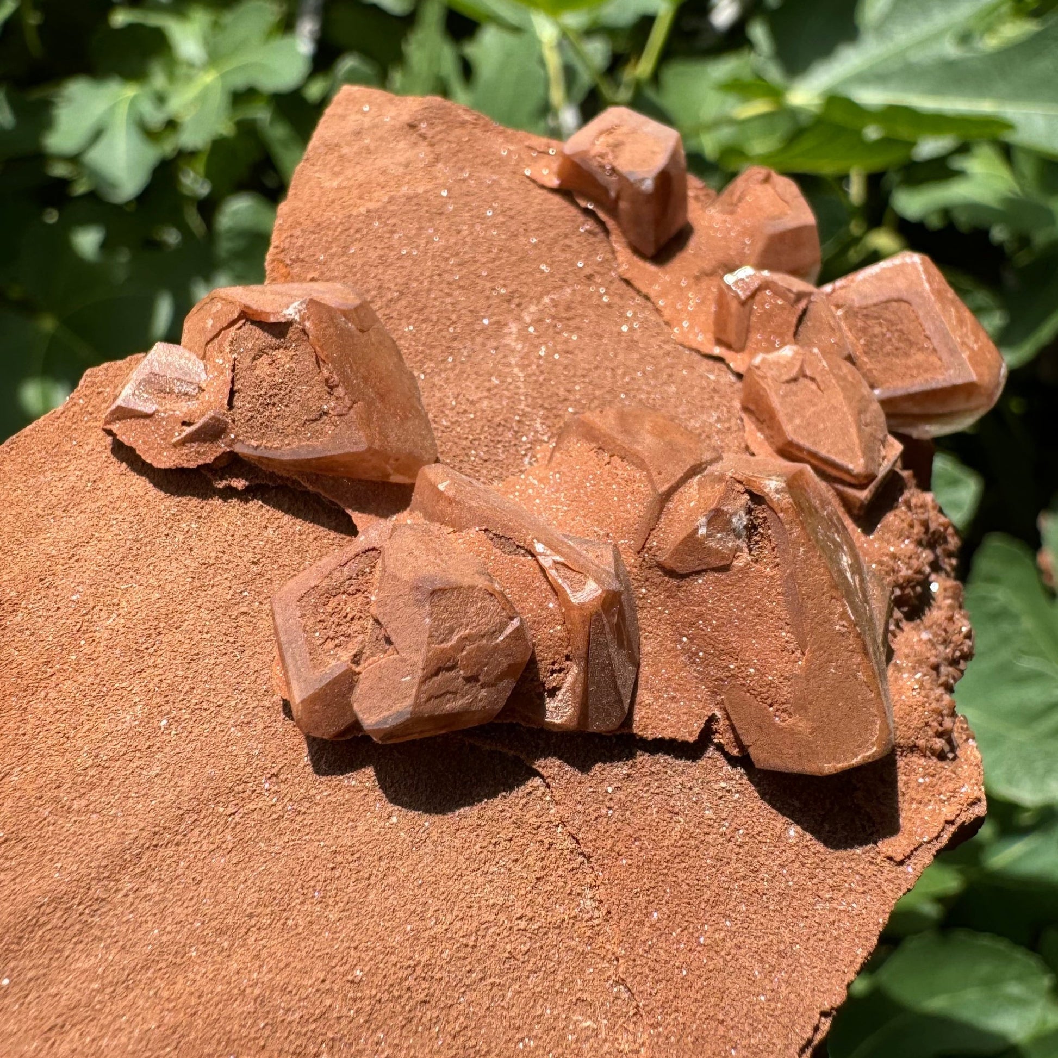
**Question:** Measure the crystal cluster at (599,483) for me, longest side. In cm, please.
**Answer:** I'd say 7.3 cm.

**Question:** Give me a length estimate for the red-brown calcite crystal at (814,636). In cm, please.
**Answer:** It's about 2.6 cm long.

